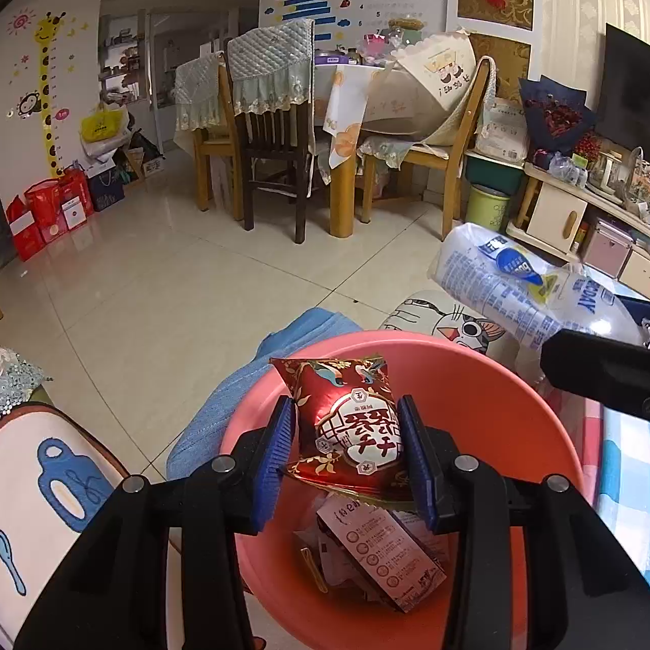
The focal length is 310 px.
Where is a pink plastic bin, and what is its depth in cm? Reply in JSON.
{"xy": [464, 394], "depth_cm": 22.5}
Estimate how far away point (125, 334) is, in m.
0.888
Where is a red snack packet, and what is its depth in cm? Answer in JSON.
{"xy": [351, 451], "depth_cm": 9.3}
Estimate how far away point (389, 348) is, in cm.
21.8
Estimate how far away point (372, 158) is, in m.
1.265
